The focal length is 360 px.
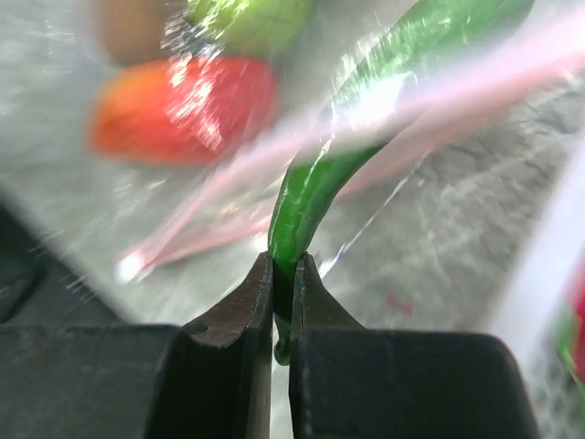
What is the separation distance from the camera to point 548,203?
0.662 feet

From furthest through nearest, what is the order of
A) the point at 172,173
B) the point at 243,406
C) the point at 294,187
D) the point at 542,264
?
the point at 172,173, the point at 542,264, the point at 294,187, the point at 243,406

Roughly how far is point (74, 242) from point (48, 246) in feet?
0.069

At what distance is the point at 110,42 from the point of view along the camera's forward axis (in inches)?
9.54

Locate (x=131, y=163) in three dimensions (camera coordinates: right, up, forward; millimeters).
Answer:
(-114, 37, 243)

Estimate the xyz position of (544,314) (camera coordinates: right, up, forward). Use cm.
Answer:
(14.1, -5.5, 20.4)

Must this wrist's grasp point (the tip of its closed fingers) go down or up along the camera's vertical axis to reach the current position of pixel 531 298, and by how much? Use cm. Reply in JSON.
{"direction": "down", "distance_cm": 2.8}

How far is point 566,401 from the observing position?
0.203 m

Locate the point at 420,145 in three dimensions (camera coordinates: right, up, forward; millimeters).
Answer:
(71, 42, 212)

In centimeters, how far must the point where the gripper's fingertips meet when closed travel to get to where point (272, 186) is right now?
8.8

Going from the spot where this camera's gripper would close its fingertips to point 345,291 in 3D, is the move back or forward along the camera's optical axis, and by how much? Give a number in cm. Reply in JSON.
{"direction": "forward", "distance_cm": 7.3}

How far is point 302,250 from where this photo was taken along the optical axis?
12.9cm

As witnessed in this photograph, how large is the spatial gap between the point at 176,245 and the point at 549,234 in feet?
0.746

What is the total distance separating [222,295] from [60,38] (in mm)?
212

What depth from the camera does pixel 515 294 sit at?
0.206m

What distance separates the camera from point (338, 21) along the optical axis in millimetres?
217

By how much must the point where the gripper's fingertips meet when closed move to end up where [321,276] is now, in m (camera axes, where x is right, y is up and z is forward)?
(0.019, -0.018, 0.075)

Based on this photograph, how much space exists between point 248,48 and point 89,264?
183mm

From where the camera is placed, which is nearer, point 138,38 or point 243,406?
point 243,406

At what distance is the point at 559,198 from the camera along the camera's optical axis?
20.1cm

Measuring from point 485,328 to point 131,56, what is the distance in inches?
11.19

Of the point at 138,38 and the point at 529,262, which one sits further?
the point at 138,38

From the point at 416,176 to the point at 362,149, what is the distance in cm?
11.4

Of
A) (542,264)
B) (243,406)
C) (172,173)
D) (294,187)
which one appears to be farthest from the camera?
(172,173)

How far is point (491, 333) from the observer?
0.209 metres

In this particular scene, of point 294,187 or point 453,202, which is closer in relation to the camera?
point 294,187

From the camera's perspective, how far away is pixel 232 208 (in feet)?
0.762
